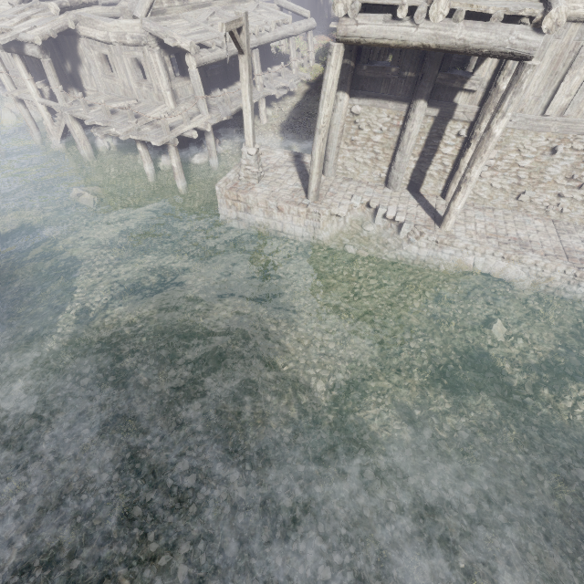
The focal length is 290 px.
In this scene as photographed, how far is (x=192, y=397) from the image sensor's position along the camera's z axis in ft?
23.7

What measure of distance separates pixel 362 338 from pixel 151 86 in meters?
14.9

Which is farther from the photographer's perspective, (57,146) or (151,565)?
(57,146)

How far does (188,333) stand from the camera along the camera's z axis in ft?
28.0

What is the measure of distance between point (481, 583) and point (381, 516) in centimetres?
177

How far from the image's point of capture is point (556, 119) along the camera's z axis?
865cm

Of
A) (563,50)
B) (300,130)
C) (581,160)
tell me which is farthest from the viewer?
(300,130)

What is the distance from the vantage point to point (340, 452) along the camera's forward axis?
21.0 ft

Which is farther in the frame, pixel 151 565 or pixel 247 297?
pixel 247 297

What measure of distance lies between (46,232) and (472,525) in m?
16.4

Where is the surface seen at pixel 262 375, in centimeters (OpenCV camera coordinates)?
(-77, 218, 762)

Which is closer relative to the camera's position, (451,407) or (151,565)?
(151,565)

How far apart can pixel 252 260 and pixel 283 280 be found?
1.53m

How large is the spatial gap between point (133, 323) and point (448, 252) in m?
10.2

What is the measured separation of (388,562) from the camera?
5172 millimetres

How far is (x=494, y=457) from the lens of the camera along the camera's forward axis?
20.8 ft

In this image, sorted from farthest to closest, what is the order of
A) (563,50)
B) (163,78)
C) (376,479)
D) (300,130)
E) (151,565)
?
(300,130) → (163,78) → (563,50) → (376,479) → (151,565)

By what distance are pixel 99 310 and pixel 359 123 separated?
10834 mm

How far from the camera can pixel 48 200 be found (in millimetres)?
13602

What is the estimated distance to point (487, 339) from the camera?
8352 mm

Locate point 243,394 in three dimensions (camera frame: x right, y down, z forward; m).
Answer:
(-1.22, 2.56, 7.29)

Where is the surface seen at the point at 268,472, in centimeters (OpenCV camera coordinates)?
(-49, 378, 612)

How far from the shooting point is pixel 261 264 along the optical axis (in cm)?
1053
